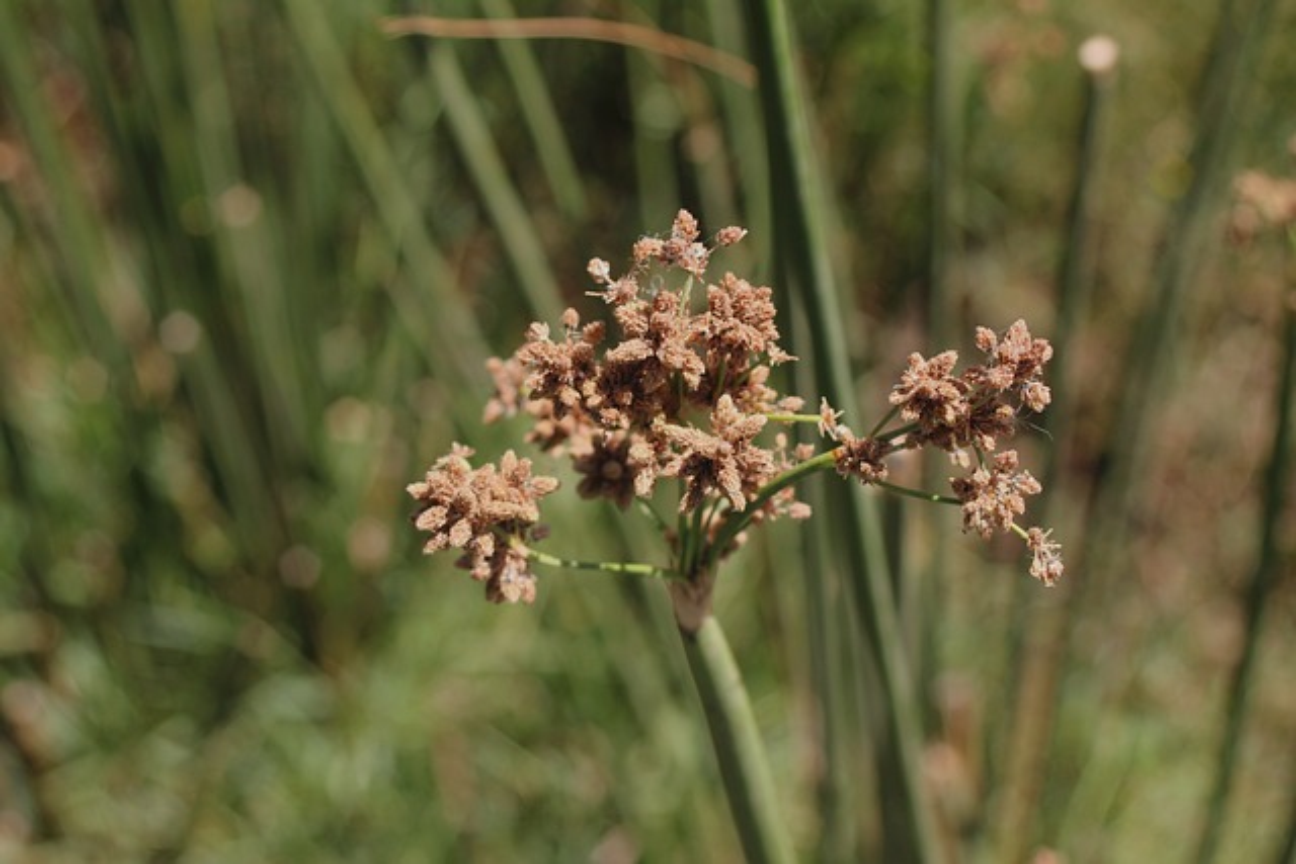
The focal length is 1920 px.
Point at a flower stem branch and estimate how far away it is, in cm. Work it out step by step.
Location: (602, 565)
Edges: (527, 555), (683, 577)
Apparent span = √((683 - 527)² + (577 - 555)²) = 158 px
True span ≈ 2.0 cm
Distance from the camera = focal length × true span / apparent span = 1920 × 2.0 / 158 = 24.3 cm
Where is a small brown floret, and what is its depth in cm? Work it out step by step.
Location: (482, 516)
Edges: (446, 456), (529, 599)
Apparent span = √((529 - 446)² + (599 - 456)²) = 165 px
True span ≈ 2.0 cm
Distance from the camera = focal length × true span / apparent span = 1920 × 2.0 / 165 = 23.3 cm
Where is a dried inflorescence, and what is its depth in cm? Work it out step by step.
Location: (713, 417)
Edges: (410, 490), (1047, 399)
Apparent span = √((1047 - 410)² + (490 - 399)²) = 643 px
True span ≈ 7.6 cm
Distance from the camera = focal length × true span / apparent span = 1920 × 7.6 / 643 = 22.7 cm
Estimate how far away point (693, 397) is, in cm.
23.5
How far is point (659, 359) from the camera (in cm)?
22.3
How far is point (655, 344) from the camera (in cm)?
22.4
